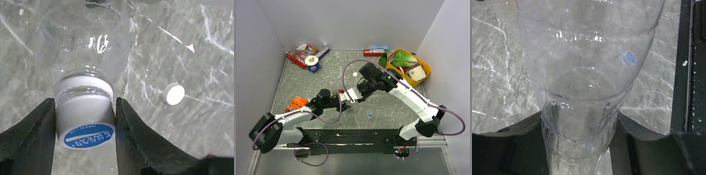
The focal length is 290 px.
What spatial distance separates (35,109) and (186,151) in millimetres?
557

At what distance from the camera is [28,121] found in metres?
0.109

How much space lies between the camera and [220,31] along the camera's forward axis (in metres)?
0.532

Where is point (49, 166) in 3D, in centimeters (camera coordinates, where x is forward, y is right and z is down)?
(12.6, -2.9, 3.4)

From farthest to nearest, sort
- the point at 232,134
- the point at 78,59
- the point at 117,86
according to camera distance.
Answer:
the point at 232,134 → the point at 117,86 → the point at 78,59

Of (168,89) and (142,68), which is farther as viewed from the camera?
(168,89)

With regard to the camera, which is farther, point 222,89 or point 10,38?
point 222,89

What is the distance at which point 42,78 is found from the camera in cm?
41.4

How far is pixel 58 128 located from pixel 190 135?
0.517 m

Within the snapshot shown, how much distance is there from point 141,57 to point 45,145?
0.372 meters

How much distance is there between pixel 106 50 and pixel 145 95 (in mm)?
356

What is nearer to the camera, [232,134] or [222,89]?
[222,89]

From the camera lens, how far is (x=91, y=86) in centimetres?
14.7

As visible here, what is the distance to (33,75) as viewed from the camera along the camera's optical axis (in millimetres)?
405

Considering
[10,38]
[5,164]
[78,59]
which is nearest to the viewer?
[5,164]

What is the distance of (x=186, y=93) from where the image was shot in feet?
1.839

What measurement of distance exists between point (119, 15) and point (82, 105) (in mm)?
65

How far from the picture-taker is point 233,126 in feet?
2.217

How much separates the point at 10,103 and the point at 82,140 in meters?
0.293

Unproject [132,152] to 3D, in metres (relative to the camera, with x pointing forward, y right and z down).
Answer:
(0.086, 0.004, 0.018)

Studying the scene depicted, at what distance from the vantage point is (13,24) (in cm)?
36.3

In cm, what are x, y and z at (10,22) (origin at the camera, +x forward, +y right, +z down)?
(36.0, -13.5, -8.3)

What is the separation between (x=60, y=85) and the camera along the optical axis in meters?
0.149
